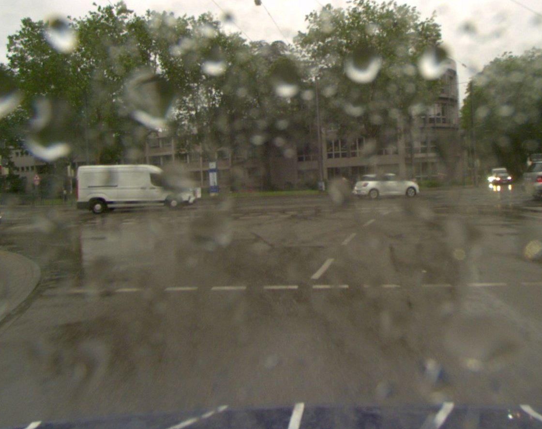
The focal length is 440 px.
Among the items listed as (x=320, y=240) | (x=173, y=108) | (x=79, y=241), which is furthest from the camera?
(x=173, y=108)

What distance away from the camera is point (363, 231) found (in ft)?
39.8

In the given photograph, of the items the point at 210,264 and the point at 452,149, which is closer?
the point at 210,264

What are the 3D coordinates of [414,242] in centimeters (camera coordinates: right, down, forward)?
(331, 63, 992)

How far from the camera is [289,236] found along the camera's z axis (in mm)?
12061

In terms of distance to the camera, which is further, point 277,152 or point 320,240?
point 277,152

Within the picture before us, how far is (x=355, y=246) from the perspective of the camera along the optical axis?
32.0 ft

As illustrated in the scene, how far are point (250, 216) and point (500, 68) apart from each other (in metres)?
69.8

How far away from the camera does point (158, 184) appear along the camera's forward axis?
914 inches

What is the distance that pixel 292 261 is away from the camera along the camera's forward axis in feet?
28.8

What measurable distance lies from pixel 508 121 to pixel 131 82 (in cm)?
5753

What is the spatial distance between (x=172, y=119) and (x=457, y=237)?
39.6 meters

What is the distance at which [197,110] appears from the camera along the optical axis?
5877 cm

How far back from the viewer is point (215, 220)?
17.6m

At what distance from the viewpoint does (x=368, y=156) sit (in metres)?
60.1

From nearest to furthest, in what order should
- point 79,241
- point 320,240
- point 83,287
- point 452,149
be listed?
point 83,287, point 320,240, point 79,241, point 452,149

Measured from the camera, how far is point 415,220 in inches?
551

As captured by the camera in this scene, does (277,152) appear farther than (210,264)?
Yes

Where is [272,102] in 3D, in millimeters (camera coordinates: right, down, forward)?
(357, -13134, 50691)

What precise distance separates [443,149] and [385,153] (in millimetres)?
7898

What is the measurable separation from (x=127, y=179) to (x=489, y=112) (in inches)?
2536

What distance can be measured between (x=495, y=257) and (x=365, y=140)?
54.1 metres

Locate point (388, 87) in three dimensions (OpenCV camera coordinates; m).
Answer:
(11.64, -12.42, 41.75)
